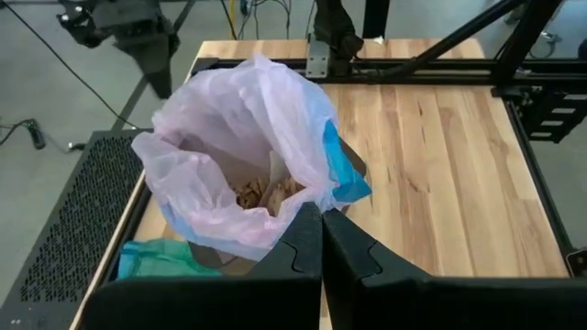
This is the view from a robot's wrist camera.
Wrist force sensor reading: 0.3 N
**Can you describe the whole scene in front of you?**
A bin lined with a pale pinkish plastic bag stands on a striped wooden tabletop, with some crumpled brown and white material inside it. Dark metal rails and robotic equipment surround the table, and a teal bag-like item lies at the left. Black gripper fingers reach in from the bottom, and a grey floor with cables is visible beyond.

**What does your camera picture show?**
It shows a black gripper in front of a container lined with a pale plastic bag on a wooden work surface.

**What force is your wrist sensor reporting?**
My wrist sensor is reporting 0.3 N.

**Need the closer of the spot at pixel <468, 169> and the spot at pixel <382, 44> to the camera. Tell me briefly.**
The spot at pixel <468, 169>.

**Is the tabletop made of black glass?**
No, the tabletop is light-coloured wood with a striped grain.

